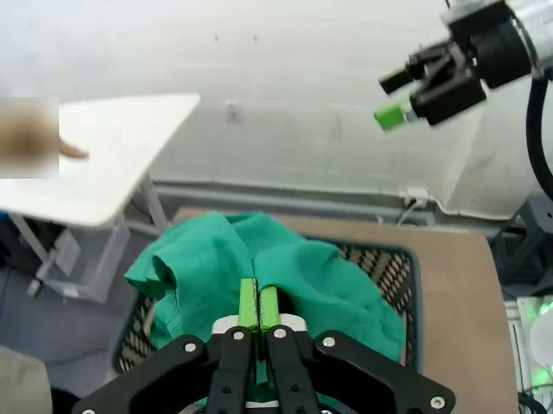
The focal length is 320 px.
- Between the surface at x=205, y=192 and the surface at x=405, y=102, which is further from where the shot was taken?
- The surface at x=205, y=192.
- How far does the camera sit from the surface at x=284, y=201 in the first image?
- About 1.88 m.
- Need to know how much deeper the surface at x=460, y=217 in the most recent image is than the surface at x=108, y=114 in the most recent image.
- About 0.72 m.
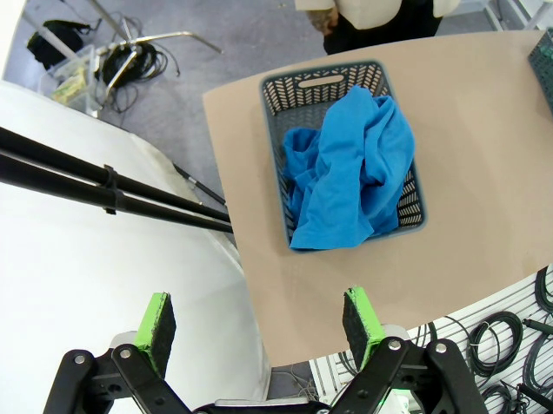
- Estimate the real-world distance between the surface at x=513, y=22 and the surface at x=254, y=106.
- About 2.26 m.
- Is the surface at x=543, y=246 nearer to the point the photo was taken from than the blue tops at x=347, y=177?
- Nope.
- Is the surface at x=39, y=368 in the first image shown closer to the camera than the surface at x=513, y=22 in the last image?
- Yep.
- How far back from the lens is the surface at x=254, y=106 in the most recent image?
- About 0.64 m.
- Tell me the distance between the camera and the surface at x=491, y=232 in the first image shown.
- About 1.58 m.
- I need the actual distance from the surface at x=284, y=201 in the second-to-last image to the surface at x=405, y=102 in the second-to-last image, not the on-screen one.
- About 1.64 m.
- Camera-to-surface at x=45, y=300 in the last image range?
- About 0.40 m.
